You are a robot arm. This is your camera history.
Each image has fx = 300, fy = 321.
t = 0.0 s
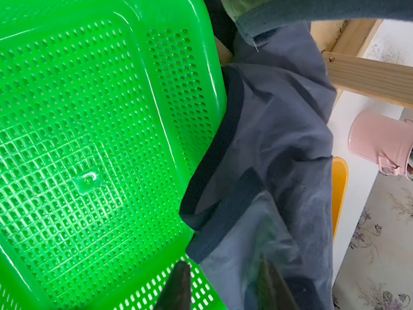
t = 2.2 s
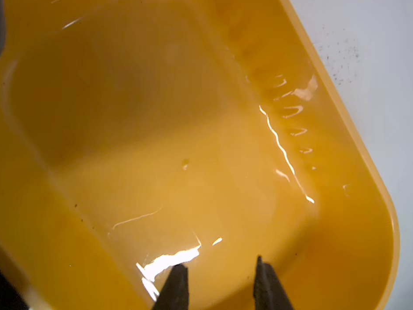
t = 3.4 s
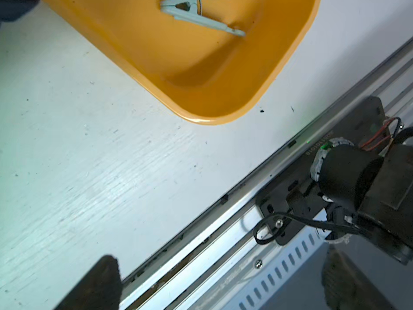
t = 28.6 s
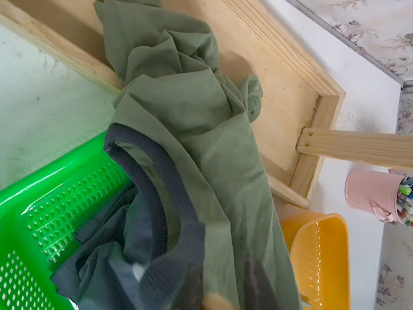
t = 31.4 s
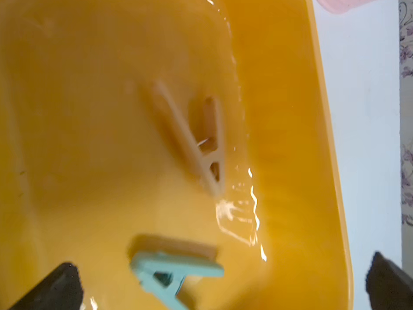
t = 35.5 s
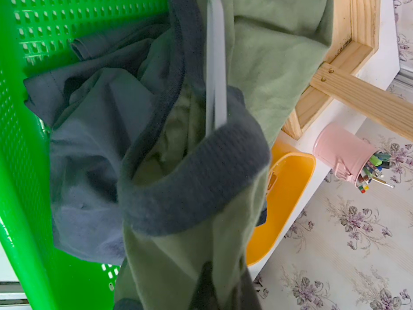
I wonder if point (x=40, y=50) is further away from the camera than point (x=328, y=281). No
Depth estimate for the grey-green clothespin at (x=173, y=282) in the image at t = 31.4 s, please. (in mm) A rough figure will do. 181
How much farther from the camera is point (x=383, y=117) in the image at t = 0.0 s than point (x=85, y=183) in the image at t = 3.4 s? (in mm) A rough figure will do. 300
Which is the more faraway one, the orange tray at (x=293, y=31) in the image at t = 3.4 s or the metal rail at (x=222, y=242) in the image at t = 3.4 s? metal rail
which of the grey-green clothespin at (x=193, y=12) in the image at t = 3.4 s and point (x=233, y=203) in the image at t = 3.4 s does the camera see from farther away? point (x=233, y=203) in the image at t = 3.4 s
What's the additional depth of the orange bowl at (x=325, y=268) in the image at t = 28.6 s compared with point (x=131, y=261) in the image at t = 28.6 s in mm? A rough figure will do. 307
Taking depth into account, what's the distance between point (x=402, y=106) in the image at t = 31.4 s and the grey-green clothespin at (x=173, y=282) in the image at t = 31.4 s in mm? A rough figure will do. 425
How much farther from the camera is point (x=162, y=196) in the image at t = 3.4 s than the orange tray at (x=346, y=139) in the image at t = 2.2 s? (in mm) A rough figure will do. 119
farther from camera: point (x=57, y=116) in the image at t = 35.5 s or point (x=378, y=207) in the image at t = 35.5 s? point (x=378, y=207) in the image at t = 35.5 s
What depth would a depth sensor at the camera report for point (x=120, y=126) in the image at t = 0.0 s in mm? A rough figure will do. 326
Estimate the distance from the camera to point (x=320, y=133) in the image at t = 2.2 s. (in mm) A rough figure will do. 181
